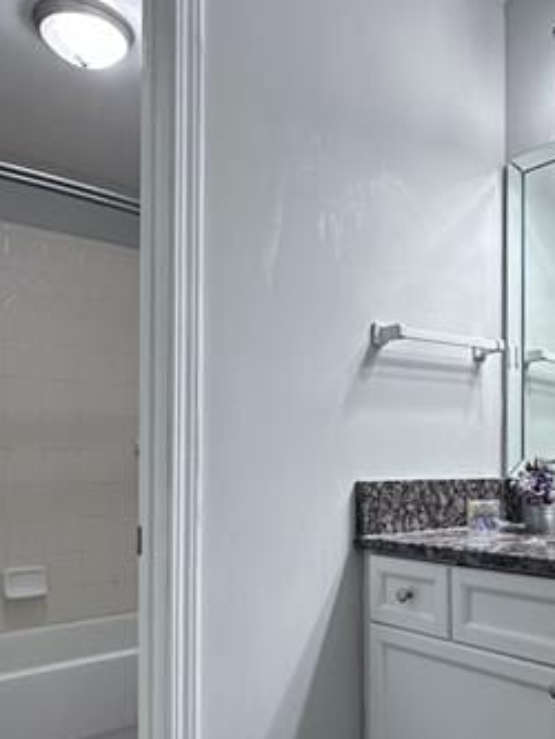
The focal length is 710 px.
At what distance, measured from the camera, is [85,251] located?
350cm

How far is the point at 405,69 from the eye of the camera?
1836 millimetres

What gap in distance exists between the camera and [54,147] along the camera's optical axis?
10.5ft

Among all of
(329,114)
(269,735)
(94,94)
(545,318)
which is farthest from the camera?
(94,94)

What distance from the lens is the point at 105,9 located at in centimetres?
221

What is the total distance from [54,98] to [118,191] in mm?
829

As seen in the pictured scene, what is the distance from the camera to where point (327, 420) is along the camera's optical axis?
5.15 feet

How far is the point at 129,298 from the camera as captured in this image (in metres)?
3.60

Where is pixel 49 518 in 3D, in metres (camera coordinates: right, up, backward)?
(-0.98, -0.68, -3.27)

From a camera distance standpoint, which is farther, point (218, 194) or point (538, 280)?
point (538, 280)

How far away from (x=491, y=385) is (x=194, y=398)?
0.93m

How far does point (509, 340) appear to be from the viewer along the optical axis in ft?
6.45

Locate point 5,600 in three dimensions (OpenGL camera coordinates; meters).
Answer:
(-1.12, -0.99, -3.08)

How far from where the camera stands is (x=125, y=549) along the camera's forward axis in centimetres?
339

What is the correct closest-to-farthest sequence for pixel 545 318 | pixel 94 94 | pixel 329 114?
pixel 329 114
pixel 545 318
pixel 94 94

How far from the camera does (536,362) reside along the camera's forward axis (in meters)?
1.95

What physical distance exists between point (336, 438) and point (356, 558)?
0.94ft

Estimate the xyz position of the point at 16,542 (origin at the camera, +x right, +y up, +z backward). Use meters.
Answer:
(-1.09, -0.76, -3.16)

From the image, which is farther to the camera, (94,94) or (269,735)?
(94,94)

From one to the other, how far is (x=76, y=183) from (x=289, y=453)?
202 cm

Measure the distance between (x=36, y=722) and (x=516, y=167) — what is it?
7.66 feet

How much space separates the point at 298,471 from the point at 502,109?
4.17ft
